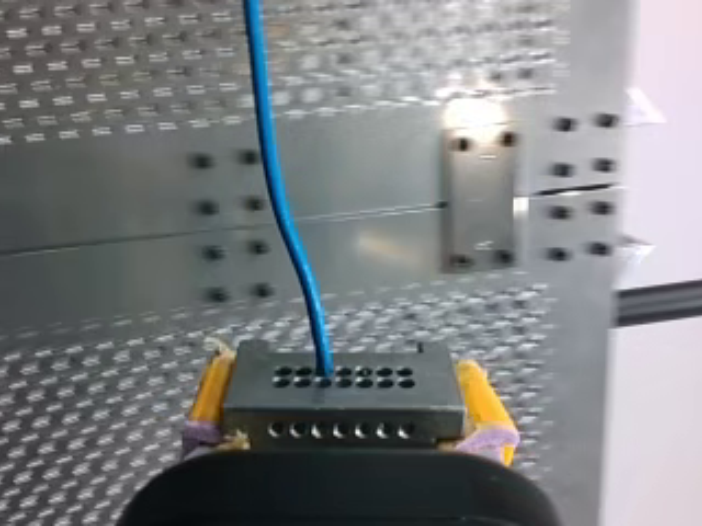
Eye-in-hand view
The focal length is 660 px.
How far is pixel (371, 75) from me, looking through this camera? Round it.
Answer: Pixel (371, 75) sits about 43 centimetres away.
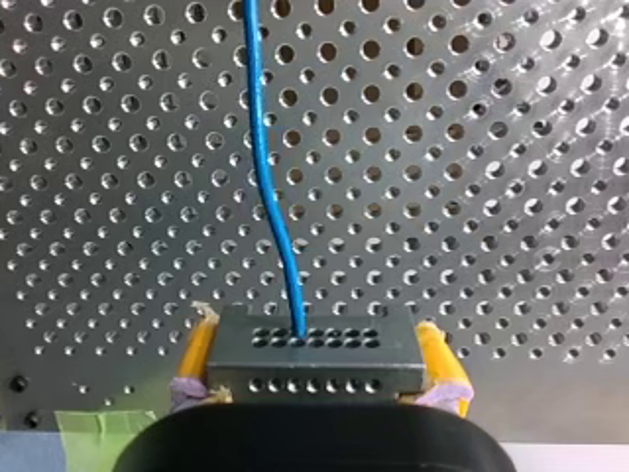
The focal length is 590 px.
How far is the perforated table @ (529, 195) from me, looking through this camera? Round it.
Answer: The perforated table @ (529, 195) sits about 29 centimetres away.
